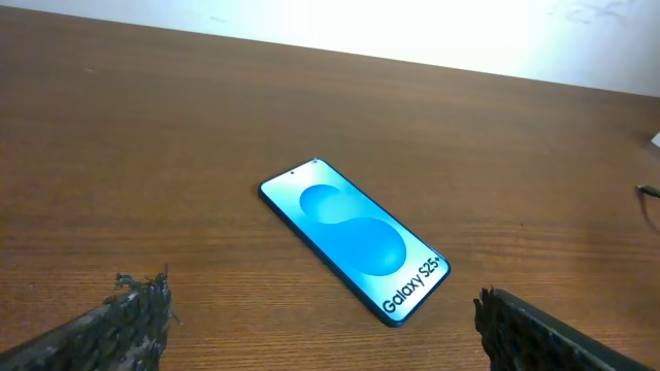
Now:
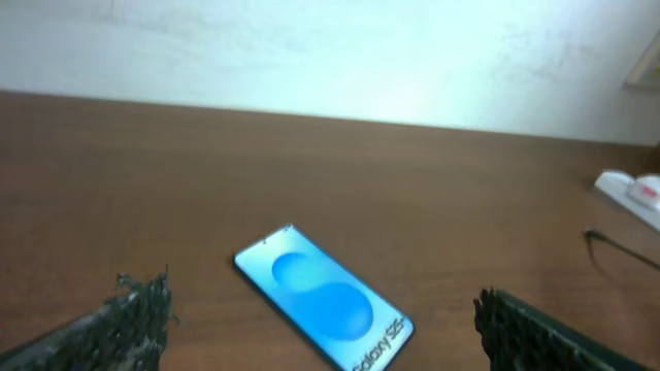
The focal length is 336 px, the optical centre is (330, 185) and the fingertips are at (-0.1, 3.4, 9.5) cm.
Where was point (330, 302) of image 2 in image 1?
[361, 237]
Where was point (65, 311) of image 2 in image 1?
[90, 227]
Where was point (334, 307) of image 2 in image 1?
[365, 242]
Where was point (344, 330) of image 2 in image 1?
[375, 265]
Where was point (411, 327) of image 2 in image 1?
[446, 266]
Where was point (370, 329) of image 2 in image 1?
[403, 265]
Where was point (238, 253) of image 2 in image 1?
[264, 181]
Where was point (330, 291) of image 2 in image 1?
[361, 225]
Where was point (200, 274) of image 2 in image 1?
[224, 200]
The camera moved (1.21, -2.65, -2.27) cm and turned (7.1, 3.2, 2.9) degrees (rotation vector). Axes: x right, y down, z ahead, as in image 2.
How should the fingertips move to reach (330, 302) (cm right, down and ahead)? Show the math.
Match in image 1: (361, 237)
Lens distortion: small
Without the rotation = (361, 237) rotated by (-7.1, -3.2, -2.9) degrees = (346, 279)
Parallax in y = 279 - 302 = -23 px
Pixels from centre = 279 - 185 = 94 px
Depth = (focal length × move down - pixels from centre × move ahead) / parallax = (336 × (-2.65) - 94 × (-2.27)) / (-23) = (-890.4 - (-213.38)) / (-23) = -677.02 / (-23) = 29.4 cm
Right of the camera = (x - centre x) × depth / focal length = (330 - 330) × 29.4 / 336 = 0.0 cm
Down from the camera = (y - centre y) × depth / focal length = (302 - 185) × 29.4 / 336 = 10.2 cm
From the fingertips = (right, down, depth) - fingertips = (0.0, 10.2, 29.4) - (-0.1, 3.4, 9.5) = (0.1, 6.8, 19.9) cm
Between the fingers? no
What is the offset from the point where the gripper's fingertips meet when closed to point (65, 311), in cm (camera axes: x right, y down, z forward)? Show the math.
Match in image 1: (90, 227)
Lens distortion: small, but there's too little parallax to triangulate reliably
Estimated depth ≈ 24.4 cm
Right of the camera ≈ -19.5 cm
Down from the camera ≈ 9.3 cm
From the fingertips = (right, down, depth) - fingertips = (-19.5, 9.3, 24.4) - (-0.1, 3.4, 9.5) = (-19.4, 5.9, 14.9) cm
Between the fingers? no
